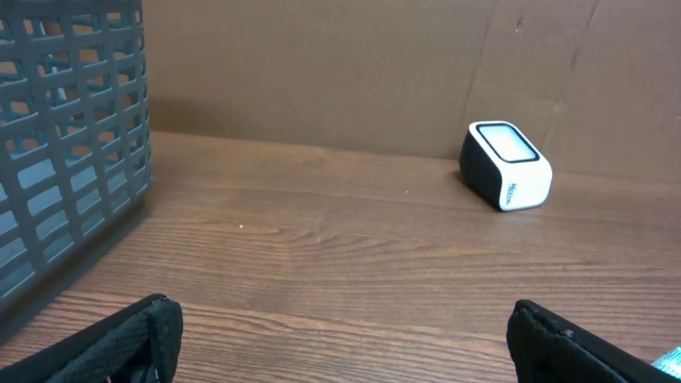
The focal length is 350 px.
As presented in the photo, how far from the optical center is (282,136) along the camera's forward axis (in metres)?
0.65

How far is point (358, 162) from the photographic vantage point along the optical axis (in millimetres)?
585

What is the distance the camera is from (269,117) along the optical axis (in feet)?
2.07

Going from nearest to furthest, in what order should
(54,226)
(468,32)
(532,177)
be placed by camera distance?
(54,226)
(532,177)
(468,32)

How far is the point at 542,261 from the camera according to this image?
39.0cm

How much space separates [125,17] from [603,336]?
1.654ft

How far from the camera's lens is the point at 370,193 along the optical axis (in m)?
0.50

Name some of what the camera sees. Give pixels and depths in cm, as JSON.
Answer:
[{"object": "basket", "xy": [73, 138], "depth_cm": 26.4}]

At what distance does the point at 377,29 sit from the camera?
539 millimetres

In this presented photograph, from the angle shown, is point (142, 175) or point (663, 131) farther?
point (663, 131)

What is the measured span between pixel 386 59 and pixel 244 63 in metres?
0.24

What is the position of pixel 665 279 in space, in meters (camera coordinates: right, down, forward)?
(0.358, 0.096, 0.378)

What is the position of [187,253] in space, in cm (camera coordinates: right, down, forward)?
(-15.9, 6.4, 35.6)

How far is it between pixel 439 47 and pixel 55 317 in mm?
572

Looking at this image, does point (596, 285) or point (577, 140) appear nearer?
point (596, 285)

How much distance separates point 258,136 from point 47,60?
41.0 cm

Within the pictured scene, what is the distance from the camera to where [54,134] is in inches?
9.64

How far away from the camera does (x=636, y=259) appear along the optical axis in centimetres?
40.8
